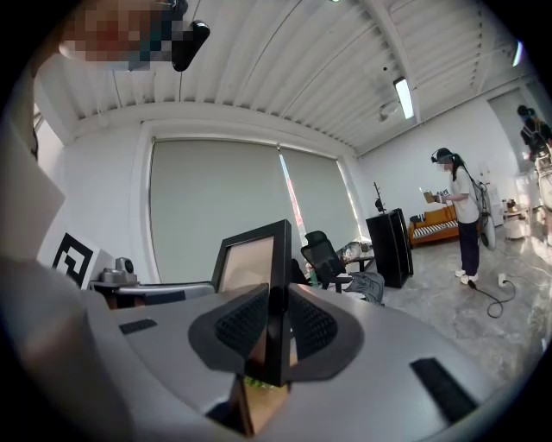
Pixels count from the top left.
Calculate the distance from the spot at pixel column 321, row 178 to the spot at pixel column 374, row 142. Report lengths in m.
2.34 m

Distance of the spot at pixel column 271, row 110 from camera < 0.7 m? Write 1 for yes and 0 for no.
0

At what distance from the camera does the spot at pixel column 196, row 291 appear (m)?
0.12 m

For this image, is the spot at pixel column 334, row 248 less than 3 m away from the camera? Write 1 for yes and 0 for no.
1

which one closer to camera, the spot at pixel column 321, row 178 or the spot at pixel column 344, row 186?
the spot at pixel column 321, row 178

